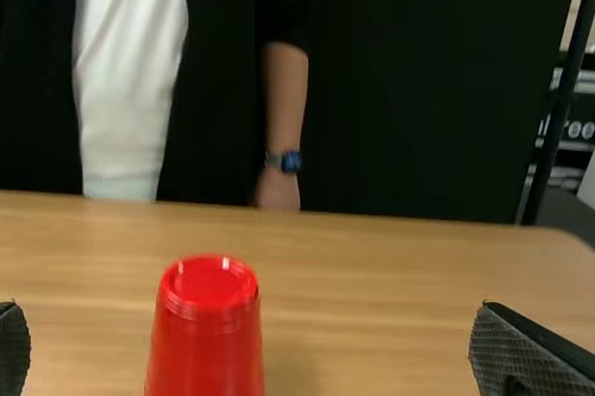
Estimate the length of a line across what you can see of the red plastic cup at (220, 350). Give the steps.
Physical span ≈ 6.6 cm
Endpoints: (151, 350), (261, 350)
Span in pixels = 261 - 151 = 110 px
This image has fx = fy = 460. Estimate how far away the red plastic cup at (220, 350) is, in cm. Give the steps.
Depth = focal length * physical span / span in pixels = 460 * 6.6 / 110 = 27.6 cm
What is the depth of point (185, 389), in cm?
26.4
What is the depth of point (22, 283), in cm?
46.2
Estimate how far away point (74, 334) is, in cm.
39.8
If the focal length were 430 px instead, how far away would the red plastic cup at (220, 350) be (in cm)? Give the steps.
Depth = focal length * physical span / span in pixels = 430 * 6.6 / 110 = 25.8 cm
